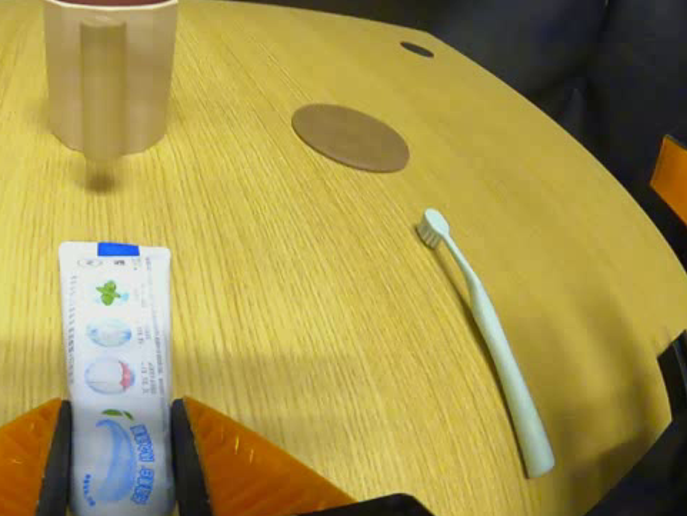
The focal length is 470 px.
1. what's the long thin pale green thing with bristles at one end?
a toothbrush
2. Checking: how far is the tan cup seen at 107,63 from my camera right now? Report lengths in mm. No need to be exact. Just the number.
174
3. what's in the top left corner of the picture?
It's a beige mug with its handle facing the camera.
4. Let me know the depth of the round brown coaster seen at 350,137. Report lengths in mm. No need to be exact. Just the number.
350
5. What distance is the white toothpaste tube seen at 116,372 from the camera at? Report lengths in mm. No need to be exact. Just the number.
124
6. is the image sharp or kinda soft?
It's a bit soft and low-res, but the main objects are still easy to make out.
